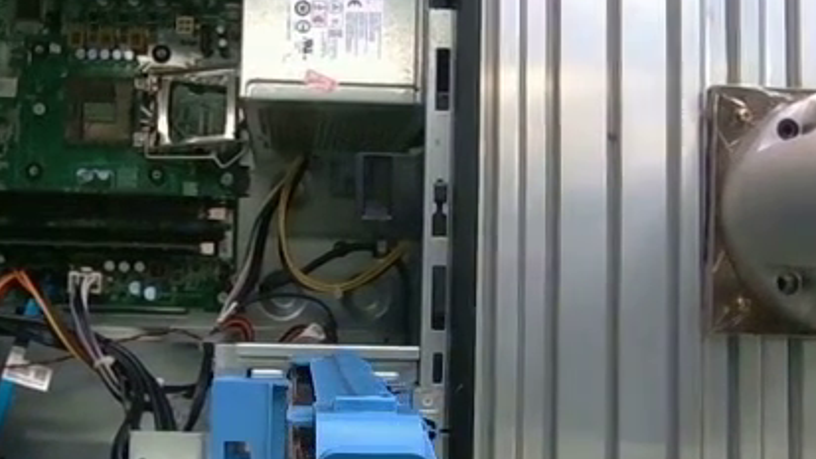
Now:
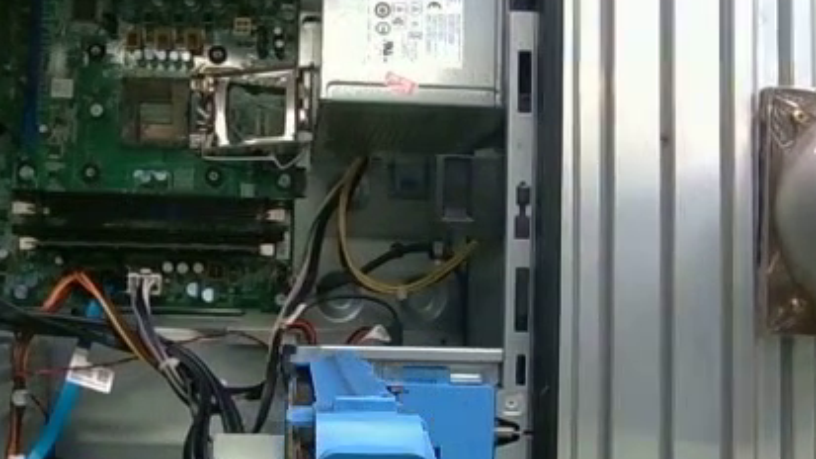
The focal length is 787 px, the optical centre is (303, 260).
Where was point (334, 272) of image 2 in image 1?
[277, 270]
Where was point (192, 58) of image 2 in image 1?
[136, 57]
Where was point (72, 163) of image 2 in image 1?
[14, 162]
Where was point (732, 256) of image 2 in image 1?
[678, 254]
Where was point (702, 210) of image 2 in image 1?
[649, 208]
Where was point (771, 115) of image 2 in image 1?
[717, 114]
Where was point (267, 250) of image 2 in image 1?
[207, 248]
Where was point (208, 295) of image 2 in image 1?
[150, 294]
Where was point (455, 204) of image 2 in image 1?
[376, 202]
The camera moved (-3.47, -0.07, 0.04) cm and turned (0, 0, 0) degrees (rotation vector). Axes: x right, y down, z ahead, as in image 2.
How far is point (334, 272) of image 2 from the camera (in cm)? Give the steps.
In image 1: (277, 270)
Lens distortion: small
Without the rotation = (277, 270) rotated by (0, 0, 0) degrees = (277, 270)
Parallax in x = 277 - 334 = -57 px
Pixels from centre = 277 - 303 = -26 px
Depth = (focal length · move right - pixels from centre · move ahead) / parallax = (787 · (-3.47) - (-26) · 0.04) / (-57) = (-2730.89 - (-1.04)) / (-57) = -2729.85 / (-57) = 47.9 cm
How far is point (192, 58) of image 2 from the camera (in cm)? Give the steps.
In image 1: (136, 57)
Lens distortion: small
Without the rotation = (136, 57) rotated by (0, 0, 0) degrees = (136, 57)
Parallax in x = 136 - 192 = -56 px
Pixels from centre = 136 - 303 = -167 px
Depth = (focal length · move right - pixels from centre · move ahead) / parallax = (787 · (-3.47) - (-167) · 0.04) / (-56) = (-2730.89 - (-6.68)) / (-56) = -2724.21 / (-56) = 48.6 cm
